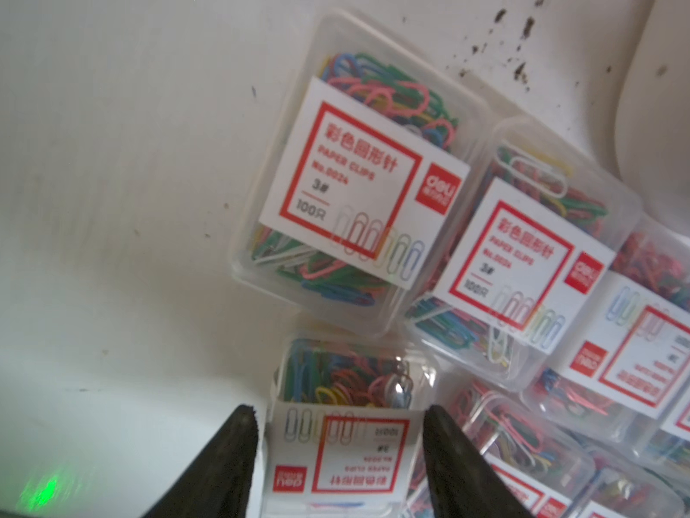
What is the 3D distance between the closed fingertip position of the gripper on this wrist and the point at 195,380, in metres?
0.06

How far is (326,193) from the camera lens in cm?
7.5

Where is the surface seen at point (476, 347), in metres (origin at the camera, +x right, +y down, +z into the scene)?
(0.043, 0.027, 0.096)

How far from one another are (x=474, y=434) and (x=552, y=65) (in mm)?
120

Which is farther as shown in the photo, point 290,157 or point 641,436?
point 641,436

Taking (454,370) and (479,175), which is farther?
(454,370)

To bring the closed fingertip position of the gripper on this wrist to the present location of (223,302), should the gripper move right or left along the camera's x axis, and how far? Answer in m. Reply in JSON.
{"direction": "left", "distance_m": 0.042}

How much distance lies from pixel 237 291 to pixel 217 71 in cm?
6.5

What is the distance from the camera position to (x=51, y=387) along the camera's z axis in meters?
0.10

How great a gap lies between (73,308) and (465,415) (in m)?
0.14

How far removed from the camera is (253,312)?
10.4cm

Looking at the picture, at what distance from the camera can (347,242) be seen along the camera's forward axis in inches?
3.08

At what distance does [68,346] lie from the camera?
9.8 cm

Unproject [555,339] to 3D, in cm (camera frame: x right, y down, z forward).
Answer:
(6.8, 2.4, 9.5)

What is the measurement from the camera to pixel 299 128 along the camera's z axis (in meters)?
0.07

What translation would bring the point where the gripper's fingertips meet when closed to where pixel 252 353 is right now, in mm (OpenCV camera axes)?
(-34, -17, 13)

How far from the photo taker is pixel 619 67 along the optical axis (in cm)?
9.9

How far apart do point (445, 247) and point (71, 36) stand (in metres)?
0.12

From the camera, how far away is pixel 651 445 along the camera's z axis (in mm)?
113

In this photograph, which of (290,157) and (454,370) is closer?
(290,157)

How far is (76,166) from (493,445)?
0.16 metres

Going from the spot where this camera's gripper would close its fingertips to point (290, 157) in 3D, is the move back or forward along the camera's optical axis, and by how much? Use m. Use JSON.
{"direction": "back", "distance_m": 0.024}

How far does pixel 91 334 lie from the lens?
0.10 meters

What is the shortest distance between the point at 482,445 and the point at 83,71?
166 millimetres

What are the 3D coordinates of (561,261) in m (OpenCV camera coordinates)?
(0.064, 0.001, 0.087)
